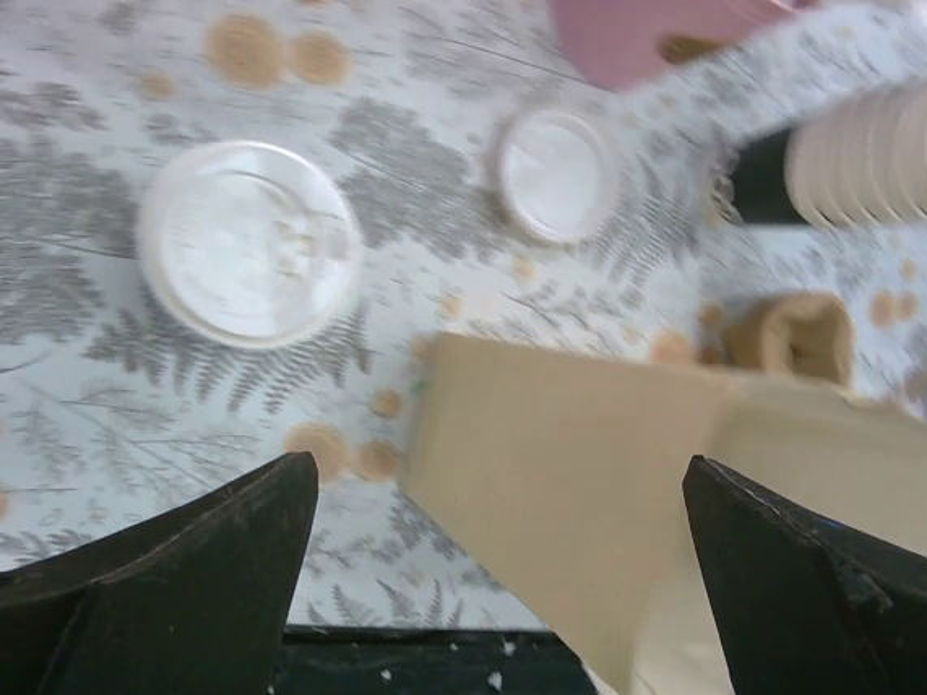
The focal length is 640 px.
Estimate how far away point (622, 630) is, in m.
0.22
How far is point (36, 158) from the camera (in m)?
0.32
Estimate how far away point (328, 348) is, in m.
0.40
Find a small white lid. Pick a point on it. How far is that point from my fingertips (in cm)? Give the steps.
Where the fingertips would meet: at (500, 472), depth ≈ 14.9 cm
Small white lid: at (557, 158), depth ≈ 44.3 cm
Ahead = object depth − fingertip depth = 44.3 − 14.9 = 29.4 cm
Right of the fingertips ≈ 3.7 cm
Down from the fingertips ≈ -18.3 cm
Distance = √(ahead² + right² + down²) = √(29.4² + 3.7² + (-18.3)²) = 34.8 cm
